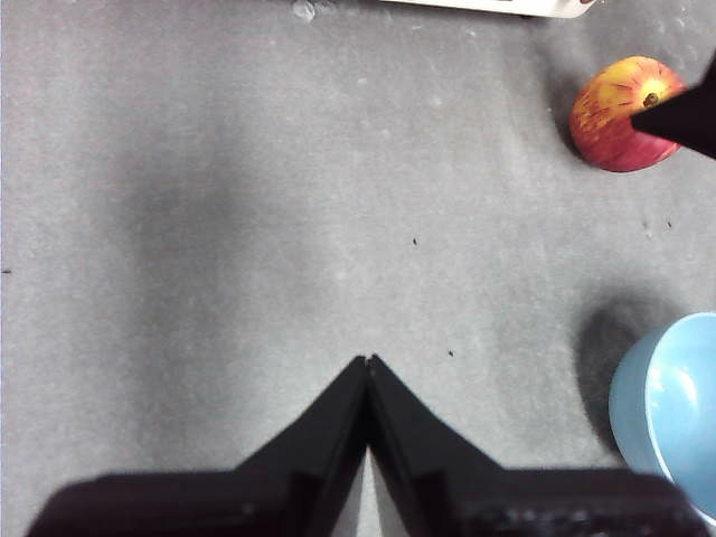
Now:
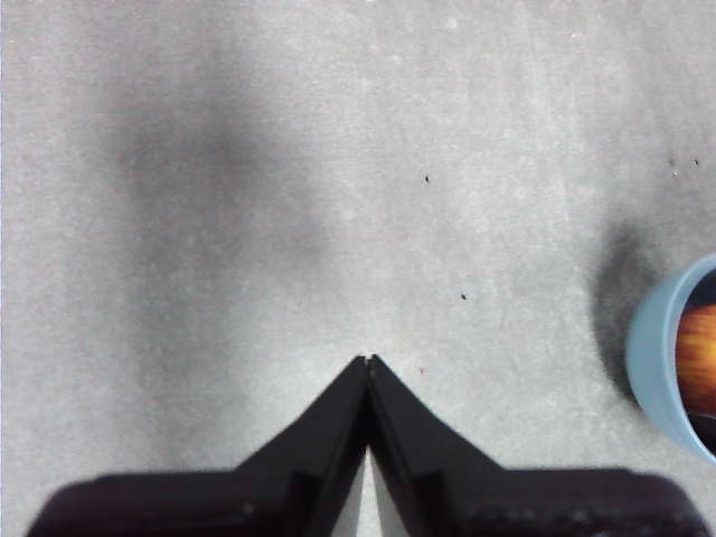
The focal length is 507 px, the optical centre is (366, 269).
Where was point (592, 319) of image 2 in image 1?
[575, 375]
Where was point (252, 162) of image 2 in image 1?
[251, 227]
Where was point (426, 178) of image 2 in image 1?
[414, 241]
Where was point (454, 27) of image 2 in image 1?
[438, 104]
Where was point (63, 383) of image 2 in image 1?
[64, 440]
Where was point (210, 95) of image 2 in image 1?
[214, 167]
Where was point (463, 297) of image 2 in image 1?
[451, 353]
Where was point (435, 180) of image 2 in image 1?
[423, 243]
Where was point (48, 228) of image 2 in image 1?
[57, 291]
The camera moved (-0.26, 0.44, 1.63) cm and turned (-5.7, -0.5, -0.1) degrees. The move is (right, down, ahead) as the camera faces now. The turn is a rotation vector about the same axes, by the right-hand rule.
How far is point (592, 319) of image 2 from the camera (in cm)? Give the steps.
Match in image 1: (575, 375)
Lens distortion: small
Corrected for the turn = (575, 375) rotated by (5.7, 0.5, 0.1) degrees = (577, 324)
Parallax in x = 577 - 592 = -15 px
Pixels from centre = 577 - 366 = 211 px
Depth = (focal length × move right - pixels from centre × move ahead) / parallax = (507 × (-0.26) - 211 × 1.63) / (-15) = (-131.82 - 343.93) / (-15) = -475.75 / (-15) = 31.7 cm
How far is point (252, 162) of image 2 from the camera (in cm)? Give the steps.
Match in image 1: (251, 227)
Lens distortion: small
Corrected for the turn = (251, 227) rotated by (5.7, 0.5, 0.1) degrees = (254, 176)
Parallax in y = 176 - 162 = 14 px
Pixels from centre = 176 - 269 = -93 px
Depth = (focal length × move down - pixels from centre × move ahead) / parallax = (507 × 0.44 - (-93) × 1.63) / 14 = (223.08 - (-151.59)) / 14 = 374.67 / 14 = 26.8 cm
